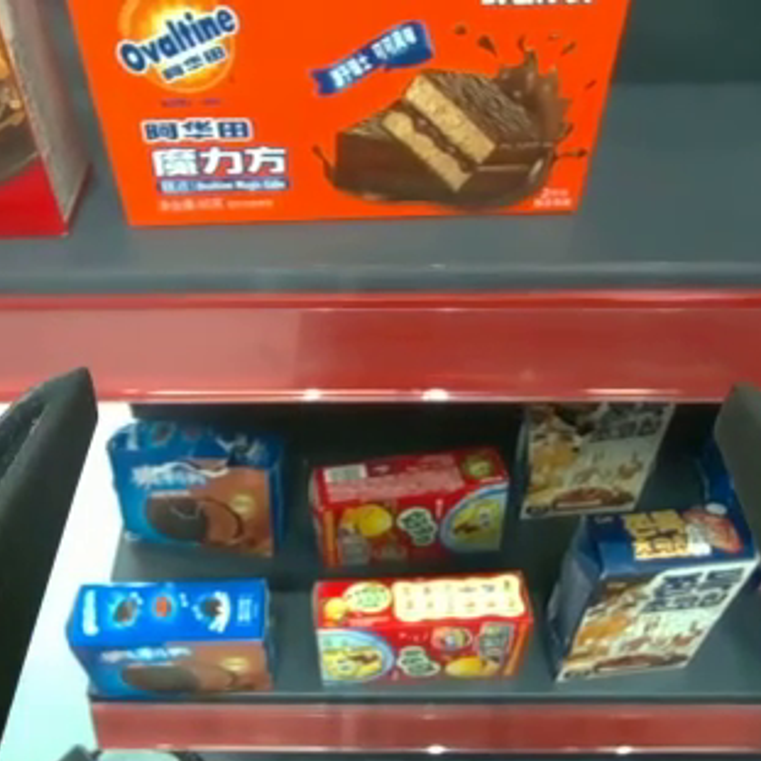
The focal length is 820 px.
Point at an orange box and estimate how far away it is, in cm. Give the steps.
Position in the image: (343, 111)
Endpoints: (99, 112), (600, 112)
Size in the image = 600 - 99 = 501 px
Physical size ≈ 16.4 cm
Depth = focal length * physical size / size in the image = 820 * 16.4 / 501 = 26.8 cm
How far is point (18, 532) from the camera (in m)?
0.099
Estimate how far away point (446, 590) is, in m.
0.559
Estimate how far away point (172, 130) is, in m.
0.268
